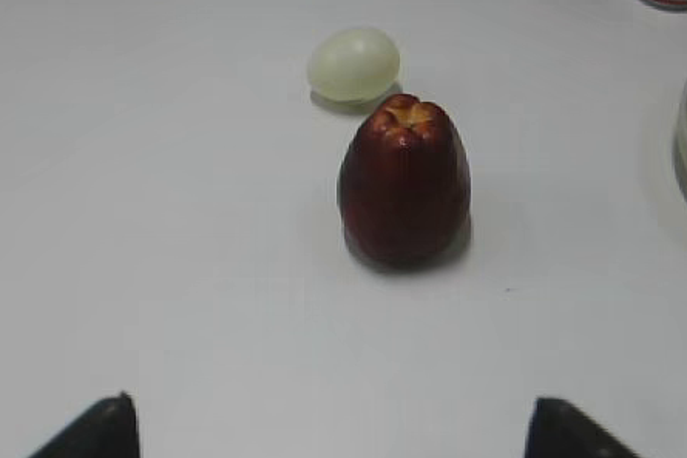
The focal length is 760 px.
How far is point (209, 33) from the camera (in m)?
0.564
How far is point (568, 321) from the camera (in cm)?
38.8
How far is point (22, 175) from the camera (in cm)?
47.7
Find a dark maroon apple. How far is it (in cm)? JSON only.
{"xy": [406, 171], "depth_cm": 37.1}
